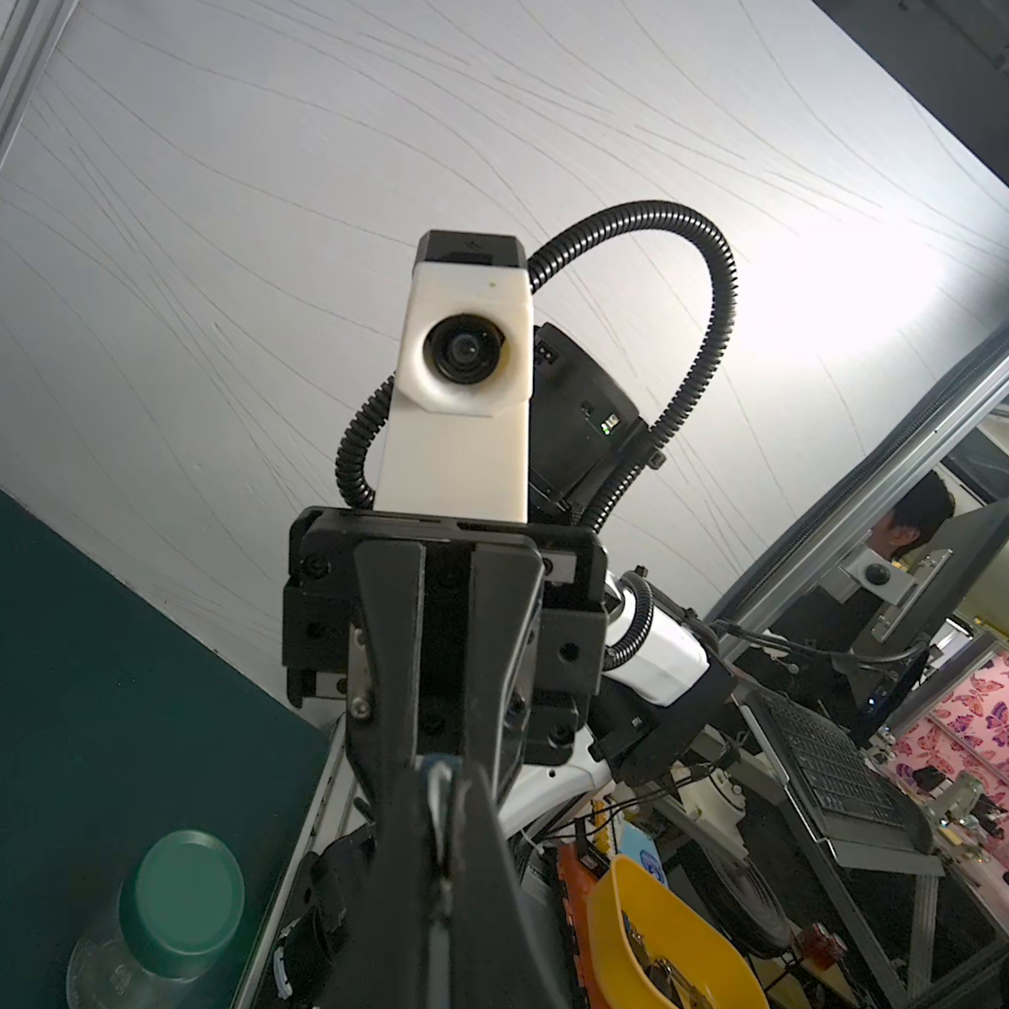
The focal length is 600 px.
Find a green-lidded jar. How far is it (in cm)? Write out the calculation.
Location: (157, 935)
Edges: (110, 902), (201, 974)
Apparent size = sqrt((201 - 110)**2 + (974 - 902)**2) = 116 px
Real size ~ 7.4 cm
Depth = focal length * real size / apparent size = 600 * 7.4 / 116 = 38.3 cm
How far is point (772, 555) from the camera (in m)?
0.712
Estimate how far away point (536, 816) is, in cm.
46.4
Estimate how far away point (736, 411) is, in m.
0.678
